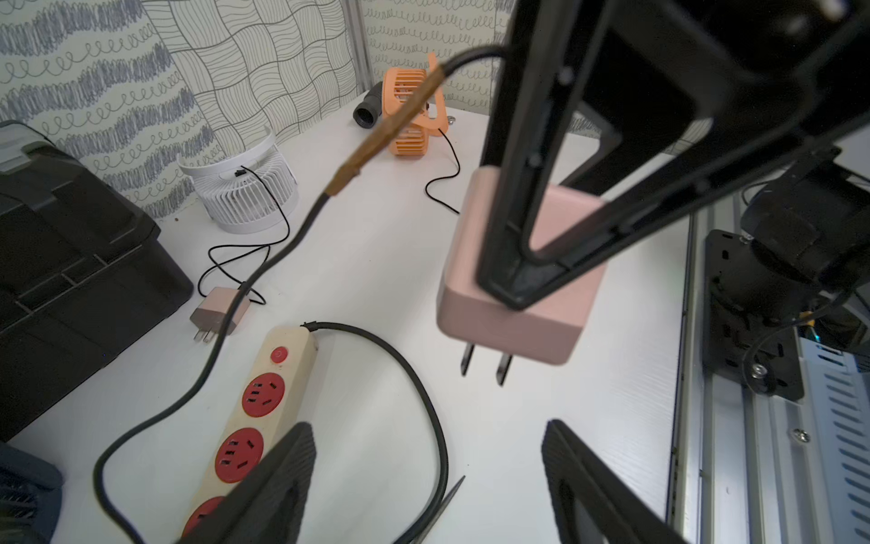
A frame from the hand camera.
Which thirds line would the white desk fan have to cross the centre of the frame to reach: left or right?
=> right
Coming at the white desk fan from the side opposite the pink plug adapter: is that the right or left in the camera image?
=> left
In pixel coordinates where y counts downward from the top row, which of the white desk fan or the pink plug adapter has the larger y value?
=> the pink plug adapter
If a sonar at the camera pinged, whose echo would come back first, the white desk fan or the pink plug adapter?
=> the pink plug adapter
If I tell someone to run a cable straight from the camera to one object, which needs less cable, the white desk fan or the pink plug adapter?
=> the pink plug adapter
